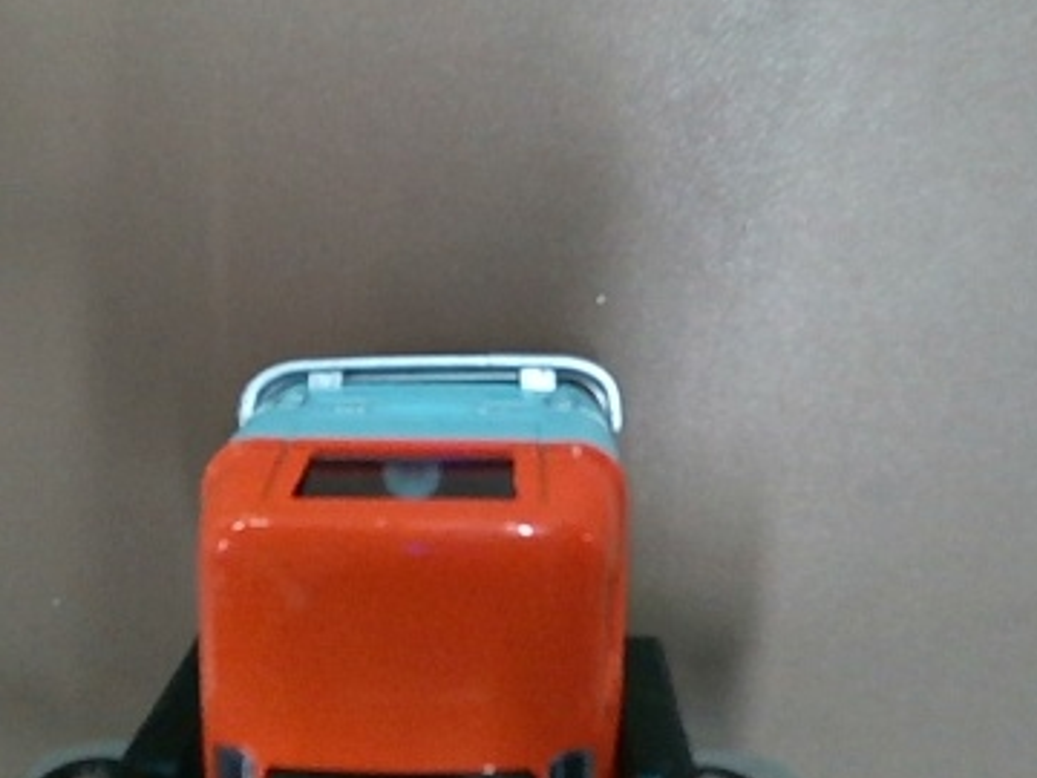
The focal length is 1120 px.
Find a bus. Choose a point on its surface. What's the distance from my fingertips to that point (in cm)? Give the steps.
Where the fingertips would meet: at (437, 698), depth ≈ 16.4 cm
Bus: at (410, 531), depth ≈ 11.5 cm
Forward = object depth − fingertip depth = 11.5 − 16.4 = -4.9 cm
Right of the fingertips ≈ 0.0 cm
Down from the fingertips ≈ -3.5 cm
Distance = √(forward² + right² + down²) = √((-4.9)² + 0.0² + (-3.5)²) = 6.0 cm
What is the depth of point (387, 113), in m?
0.160
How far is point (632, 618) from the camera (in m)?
0.171
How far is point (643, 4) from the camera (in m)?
0.157
